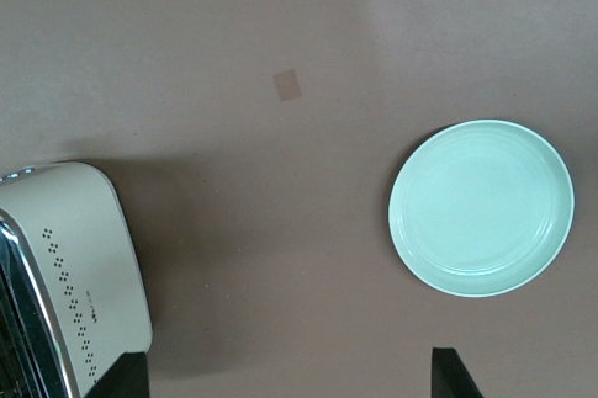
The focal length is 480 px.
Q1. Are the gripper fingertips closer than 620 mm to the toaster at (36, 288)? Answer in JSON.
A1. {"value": true}

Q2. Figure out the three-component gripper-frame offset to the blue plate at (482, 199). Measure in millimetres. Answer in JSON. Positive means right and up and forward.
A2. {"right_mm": 186, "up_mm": 9, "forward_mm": 367}

